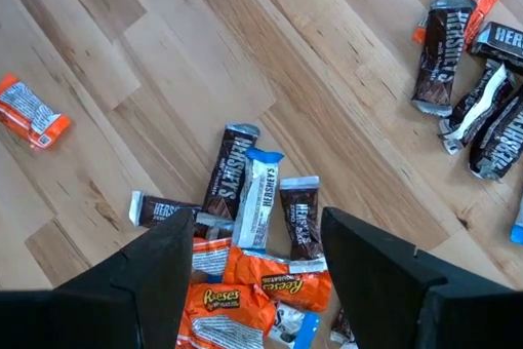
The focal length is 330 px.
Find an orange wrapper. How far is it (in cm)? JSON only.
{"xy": [300, 288], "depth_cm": 25.9}
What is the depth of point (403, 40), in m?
0.271
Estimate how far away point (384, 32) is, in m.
0.273
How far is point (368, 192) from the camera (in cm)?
27.0
